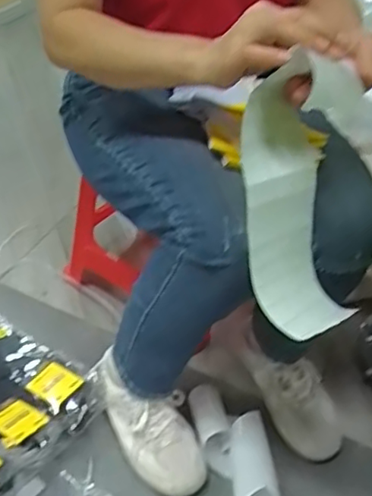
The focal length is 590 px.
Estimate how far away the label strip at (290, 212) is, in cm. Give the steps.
Endpoints: (300, 47), (293, 341)
Real span: about 29.2 cm
Apparent span = sqrt((300 - 293)^2 + (341 - 47)^2) = 294 px
Depth = focal length * real span / apparent span = 590 * 29.2 / 294 = 58.6 cm
